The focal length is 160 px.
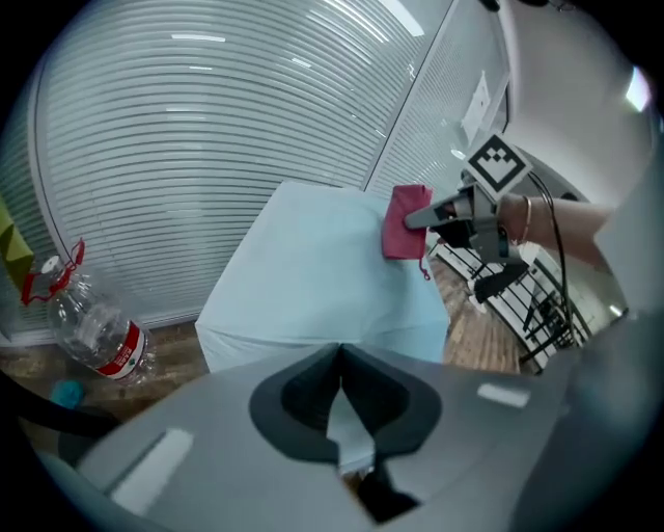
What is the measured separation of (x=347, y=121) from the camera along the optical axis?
1.275 feet

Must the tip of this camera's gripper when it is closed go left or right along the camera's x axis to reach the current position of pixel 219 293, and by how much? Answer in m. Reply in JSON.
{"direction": "left", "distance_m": 0.168}

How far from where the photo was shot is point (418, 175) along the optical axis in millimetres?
744

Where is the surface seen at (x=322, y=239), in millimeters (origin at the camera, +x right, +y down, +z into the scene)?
(-20, -45, 268)

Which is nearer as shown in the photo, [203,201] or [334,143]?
[203,201]

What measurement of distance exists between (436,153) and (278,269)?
1043mm

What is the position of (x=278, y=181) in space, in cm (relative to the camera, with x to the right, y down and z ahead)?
(-16.8, -25.7, 43.1)

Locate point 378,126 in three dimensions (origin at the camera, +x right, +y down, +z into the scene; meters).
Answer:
(0.162, -0.504, 0.445)

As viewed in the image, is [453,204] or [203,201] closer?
[453,204]

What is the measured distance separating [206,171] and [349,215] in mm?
376

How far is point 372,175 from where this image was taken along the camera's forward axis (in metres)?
0.58

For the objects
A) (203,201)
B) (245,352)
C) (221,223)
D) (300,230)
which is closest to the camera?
(245,352)

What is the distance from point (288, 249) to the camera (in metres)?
0.24

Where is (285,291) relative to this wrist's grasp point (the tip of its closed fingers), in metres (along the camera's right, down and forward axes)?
(-0.074, -0.017, 0.099)

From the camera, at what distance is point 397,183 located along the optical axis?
709 mm

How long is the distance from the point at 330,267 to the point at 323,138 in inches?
16.66

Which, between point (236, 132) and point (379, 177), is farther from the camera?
point (379, 177)

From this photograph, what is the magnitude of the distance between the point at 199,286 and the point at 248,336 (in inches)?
20.58

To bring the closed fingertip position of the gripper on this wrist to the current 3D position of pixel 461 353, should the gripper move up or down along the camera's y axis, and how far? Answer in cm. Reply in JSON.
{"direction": "down", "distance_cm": 62.2}

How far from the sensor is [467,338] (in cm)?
104.2

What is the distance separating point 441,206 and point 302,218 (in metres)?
0.23

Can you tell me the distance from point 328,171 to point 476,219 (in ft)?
1.58

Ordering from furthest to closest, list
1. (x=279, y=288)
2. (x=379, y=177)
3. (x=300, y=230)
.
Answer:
(x=379, y=177)
(x=300, y=230)
(x=279, y=288)

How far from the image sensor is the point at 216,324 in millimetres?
167

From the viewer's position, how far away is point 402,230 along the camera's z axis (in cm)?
25.2

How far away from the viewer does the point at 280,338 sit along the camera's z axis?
172mm

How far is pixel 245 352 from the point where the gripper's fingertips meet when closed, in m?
0.14
